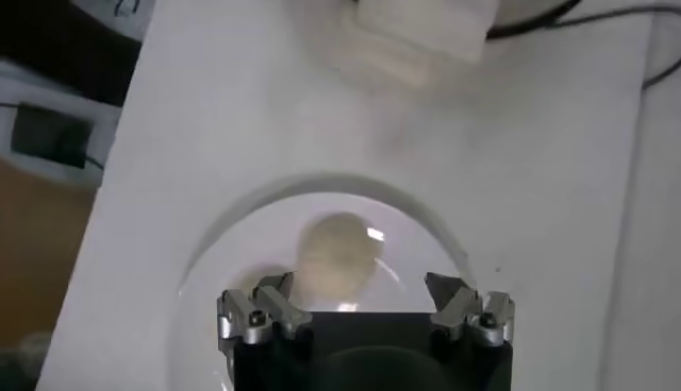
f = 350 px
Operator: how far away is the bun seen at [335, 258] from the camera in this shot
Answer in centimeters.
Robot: 34.7 centimeters
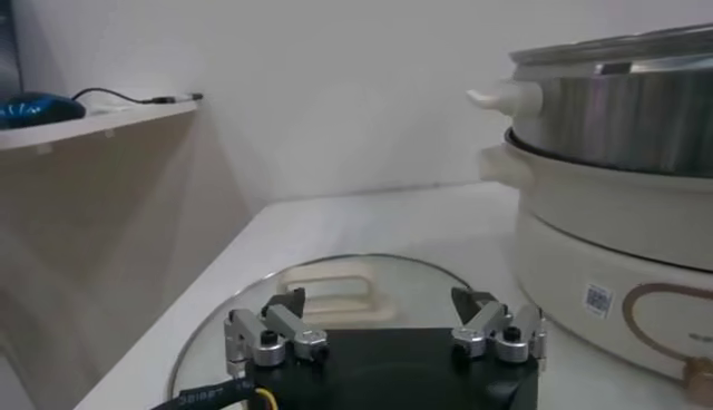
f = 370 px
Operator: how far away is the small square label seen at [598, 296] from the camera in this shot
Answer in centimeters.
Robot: 25.3 centimeters
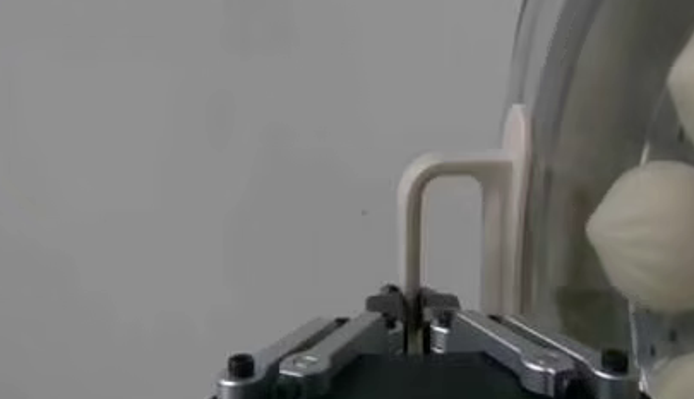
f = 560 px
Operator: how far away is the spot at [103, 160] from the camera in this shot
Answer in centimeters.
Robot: 57.3 centimeters
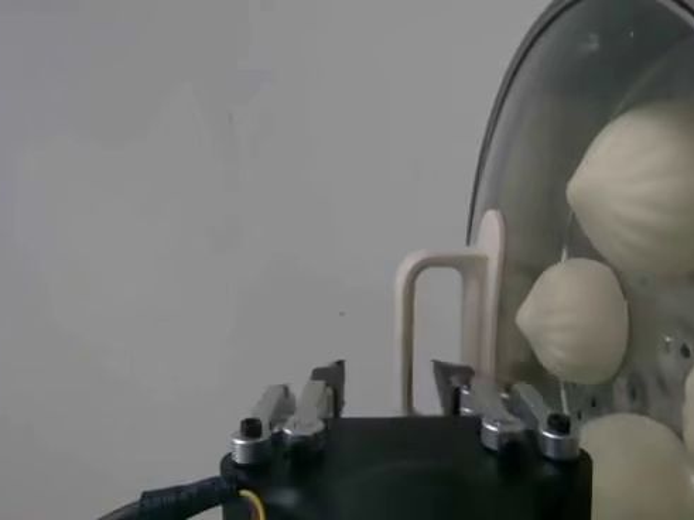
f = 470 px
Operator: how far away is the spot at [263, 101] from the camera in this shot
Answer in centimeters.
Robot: 53.7 centimeters
